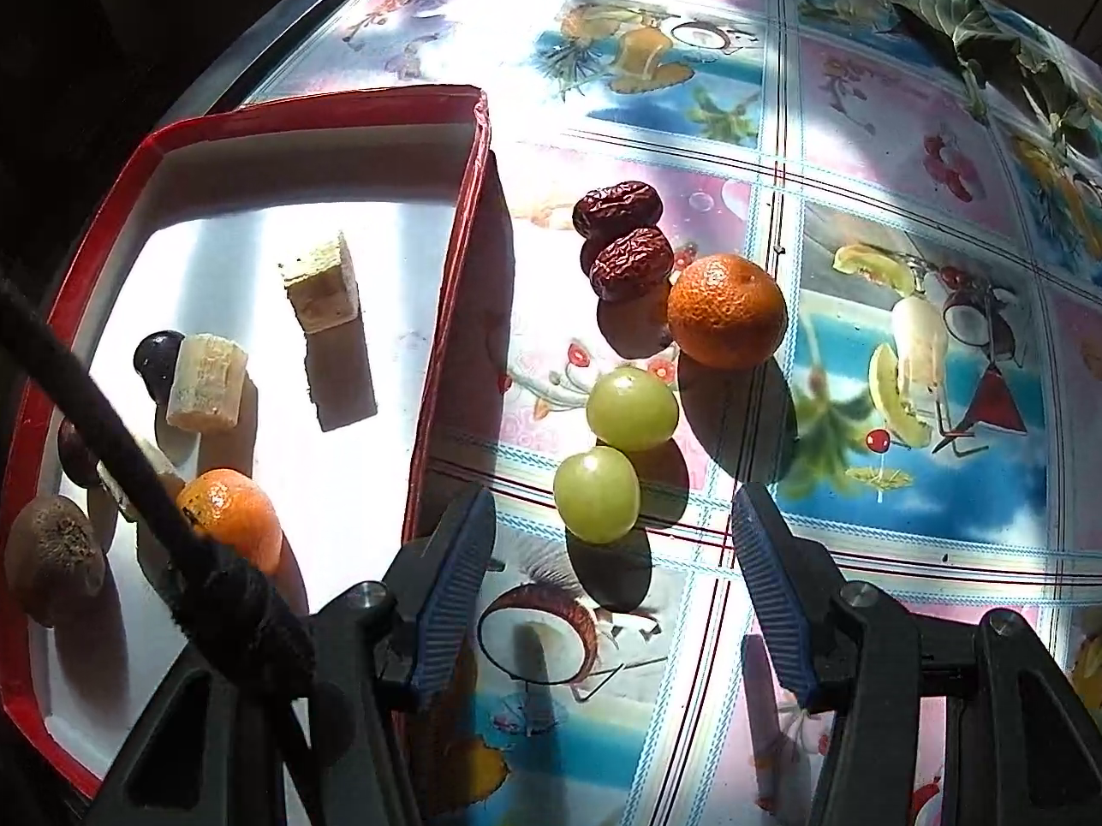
Is the tangerine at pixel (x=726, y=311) narrow enough for the fingers, given they open to 84 millimetres?
Options: Yes | No

Yes

How do I get the tangerine at pixel (x=726, y=311) to the location of the dark grape at pixel (x=164, y=350)? Answer in camera directions: left/right, up/down, forward/back.
Options: left: 194 millimetres, down: 10 millimetres, back: 7 millimetres | right: 194 millimetres, down: 10 millimetres, back: 7 millimetres

left: 194 millimetres, down: 10 millimetres, back: 7 millimetres

